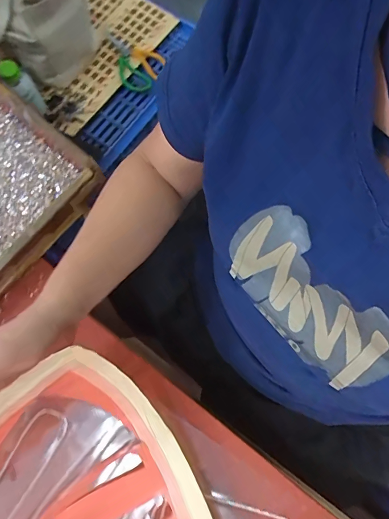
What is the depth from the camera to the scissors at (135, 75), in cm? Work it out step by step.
Edges: (107, 34), (150, 90)
True span across the line of sight ≈ 16.1 cm
Span in pixels = √((150 - 107)² + (90 - 34)²) = 71 px
Focal length ≈ 370 px
Distance = focal length × true span / span in pixels = 370 × 16.1 / 71 = 83.9 cm
